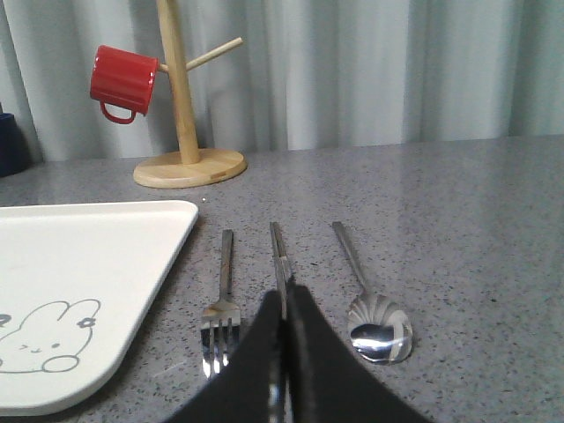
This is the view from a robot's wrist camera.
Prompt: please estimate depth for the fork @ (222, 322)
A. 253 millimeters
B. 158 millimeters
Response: A

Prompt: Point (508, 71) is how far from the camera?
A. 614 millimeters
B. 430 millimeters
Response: A

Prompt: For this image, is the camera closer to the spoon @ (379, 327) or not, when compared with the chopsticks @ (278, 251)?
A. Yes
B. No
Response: A

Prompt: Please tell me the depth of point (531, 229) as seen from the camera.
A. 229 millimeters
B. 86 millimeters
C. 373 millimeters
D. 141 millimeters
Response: C

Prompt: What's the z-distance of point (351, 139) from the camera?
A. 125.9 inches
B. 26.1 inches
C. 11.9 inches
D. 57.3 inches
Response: B

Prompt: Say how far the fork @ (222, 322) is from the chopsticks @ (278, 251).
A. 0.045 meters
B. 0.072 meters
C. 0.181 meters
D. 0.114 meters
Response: D

